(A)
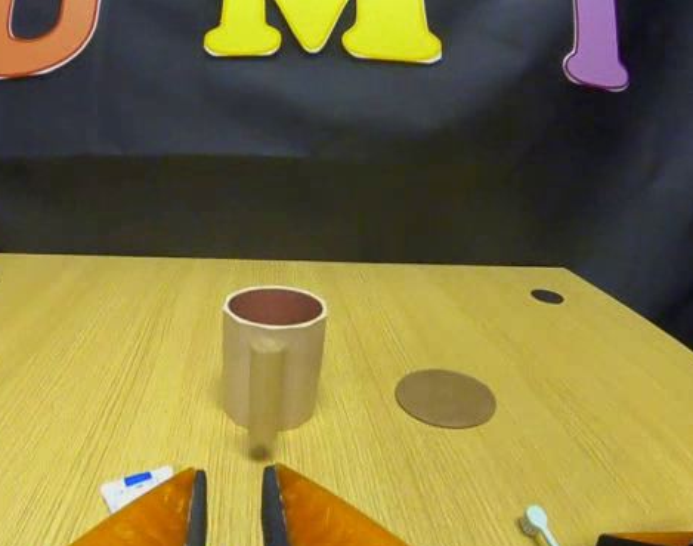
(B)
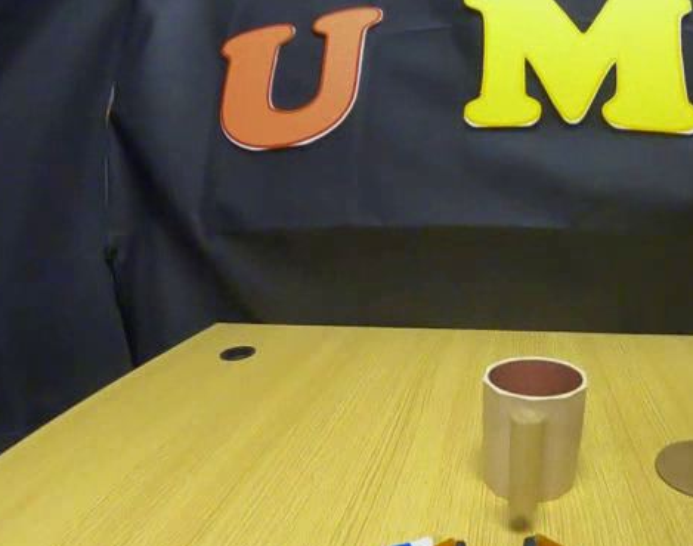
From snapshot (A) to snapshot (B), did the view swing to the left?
yes
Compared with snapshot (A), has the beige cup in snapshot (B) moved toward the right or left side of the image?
right
